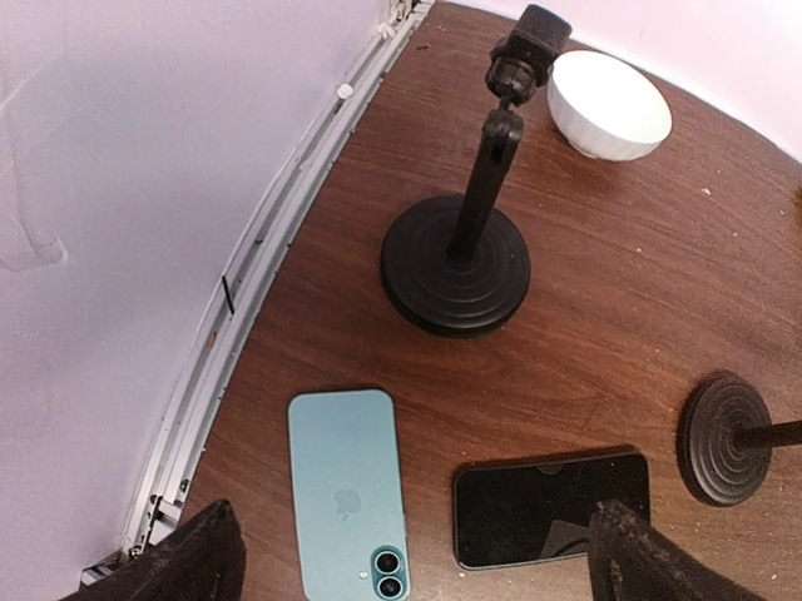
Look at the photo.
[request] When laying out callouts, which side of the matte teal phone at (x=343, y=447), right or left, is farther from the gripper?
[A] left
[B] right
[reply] A
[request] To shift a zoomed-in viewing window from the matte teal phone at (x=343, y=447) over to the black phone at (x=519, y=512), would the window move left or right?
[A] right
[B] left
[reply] A
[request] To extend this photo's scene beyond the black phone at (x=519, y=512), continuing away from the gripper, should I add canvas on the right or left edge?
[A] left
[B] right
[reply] B
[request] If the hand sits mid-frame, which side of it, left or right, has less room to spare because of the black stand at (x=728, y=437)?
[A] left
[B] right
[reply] B
